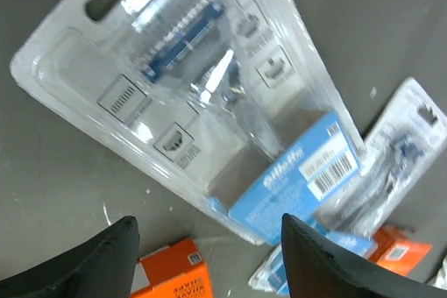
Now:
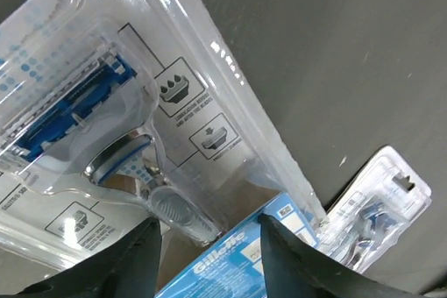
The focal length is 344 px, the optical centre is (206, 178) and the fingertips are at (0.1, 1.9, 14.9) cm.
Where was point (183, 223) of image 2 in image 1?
[257, 136]
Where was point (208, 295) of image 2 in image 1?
[272, 211]
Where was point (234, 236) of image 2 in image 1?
[294, 151]
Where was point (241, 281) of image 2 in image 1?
[298, 201]
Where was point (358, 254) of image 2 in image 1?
[392, 184]
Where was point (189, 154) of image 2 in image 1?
[256, 82]
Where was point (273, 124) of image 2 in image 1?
[320, 56]
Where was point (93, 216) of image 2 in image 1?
[186, 136]
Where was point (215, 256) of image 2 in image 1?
[279, 169]
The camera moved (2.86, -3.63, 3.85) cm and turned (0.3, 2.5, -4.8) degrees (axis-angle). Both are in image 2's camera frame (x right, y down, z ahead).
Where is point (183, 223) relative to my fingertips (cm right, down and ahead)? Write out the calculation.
In image 1: (257, 136)
Lens distortion: small
Without the rotation = (257, 136) rotated by (-0.3, -2.5, 4.8) degrees = (245, 142)
Parallax in y = 142 - 223 = -81 px
Pixels from centre = 142 - 178 = -36 px
Depth = (focal length * move down - pixels from centre * move ahead) / parallax = (344 * (-3.63) - (-36) * 3.85) / (-81) = (-1248.72 - (-138.6)) / (-81) = -1110.12 / (-81) = 13.7 cm
Right of the camera = (x - centre x) * depth / focal length = (183 - 206) * 13.7 / 344 = -0.9 cm
Down from the camera = (y - centre y) * depth / focal length = (223 - 178) * 13.7 / 344 = 1.8 cm
Offset = (right, down, depth) - fingertips = (-0.9, 1.8, 13.7) - (0.1, 1.9, 14.9) = (-1.0, -0.1, -1.2) cm
If I closed now, would that point be between the fingertips? maybe
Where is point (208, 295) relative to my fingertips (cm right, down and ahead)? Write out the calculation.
In image 1: (272, 211)
Lens distortion: small
Without the rotation = (272, 211) rotated by (-0.3, -2.5, 4.8) degrees = (254, 217)
Parallax in y = 217 - 295 = -78 px
Pixels from centre = 217 - 178 = 39 px
Depth = (focal length * move down - pixels from centre * move ahead) / parallax = (344 * (-3.63) - 39 * 3.85) / (-78) = (-1248.72 - 150.15) / (-78) = -1398.87 / (-78) = 17.9 cm
Right of the camera = (x - centre x) * depth / focal length = (208 - 206) * 17.9 / 344 = 0.1 cm
Down from the camera = (y - centre y) * depth / focal length = (295 - 178) * 17.9 / 344 = 6.1 cm
Offset = (right, down, depth) - fingertips = (0.1, 6.1, 17.9) - (0.1, 1.9, 14.9) = (0.0, 4.2, 3.0) cm
If I closed now, would that point be between the fingertips? no
